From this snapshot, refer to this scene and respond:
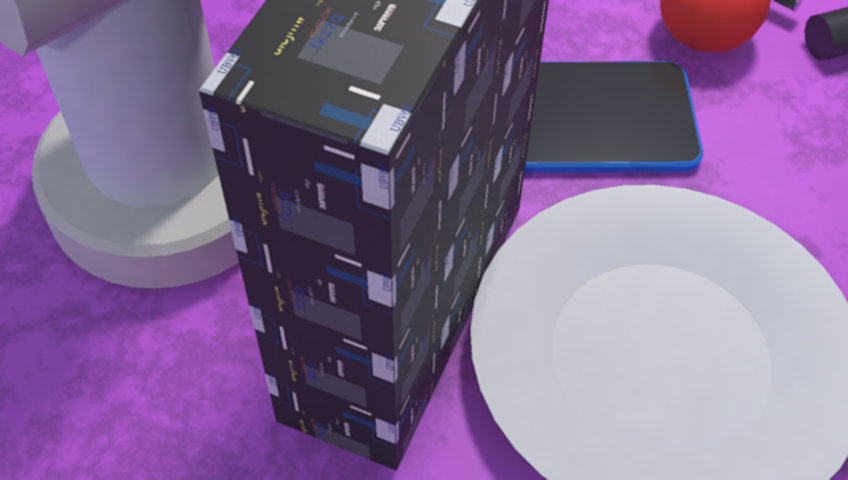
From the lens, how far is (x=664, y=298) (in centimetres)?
51.9

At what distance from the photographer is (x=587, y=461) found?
46.1cm

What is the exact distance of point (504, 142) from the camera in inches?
17.65

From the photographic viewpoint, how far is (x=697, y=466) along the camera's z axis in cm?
46.6

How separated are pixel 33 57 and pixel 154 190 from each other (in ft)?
0.56

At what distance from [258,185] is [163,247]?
181mm

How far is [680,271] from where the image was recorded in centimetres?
52.8

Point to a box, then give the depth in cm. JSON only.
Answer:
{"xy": [370, 194], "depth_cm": 31.0}

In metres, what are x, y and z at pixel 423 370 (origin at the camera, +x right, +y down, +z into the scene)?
(0.000, 0.055, 0.449)

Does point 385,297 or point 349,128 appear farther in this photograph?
point 385,297

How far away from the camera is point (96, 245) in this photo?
0.50 meters

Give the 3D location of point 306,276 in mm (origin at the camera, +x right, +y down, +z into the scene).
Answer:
(-40, 12, 364)

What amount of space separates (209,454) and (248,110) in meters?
0.22

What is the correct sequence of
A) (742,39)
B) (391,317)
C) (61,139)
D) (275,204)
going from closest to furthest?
(275,204)
(391,317)
(61,139)
(742,39)

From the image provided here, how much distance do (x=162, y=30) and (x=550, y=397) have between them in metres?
0.23

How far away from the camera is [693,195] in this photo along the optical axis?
0.54 meters

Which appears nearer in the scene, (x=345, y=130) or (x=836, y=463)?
(x=345, y=130)

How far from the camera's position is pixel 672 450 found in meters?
0.47
